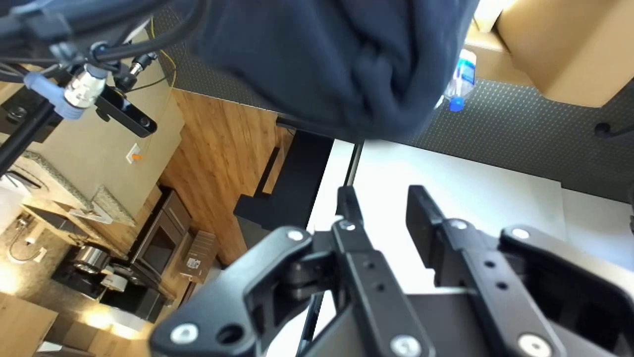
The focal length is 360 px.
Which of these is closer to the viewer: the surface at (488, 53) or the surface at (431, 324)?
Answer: surface at (431, 324)
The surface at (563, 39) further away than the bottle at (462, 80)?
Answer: no
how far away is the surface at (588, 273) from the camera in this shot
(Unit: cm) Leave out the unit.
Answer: 10.3
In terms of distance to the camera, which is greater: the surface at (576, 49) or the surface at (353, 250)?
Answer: surface at (576, 49)
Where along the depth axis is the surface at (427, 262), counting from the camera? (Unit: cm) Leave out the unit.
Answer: 14.4
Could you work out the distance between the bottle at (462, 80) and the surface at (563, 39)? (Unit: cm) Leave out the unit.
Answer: 20.2
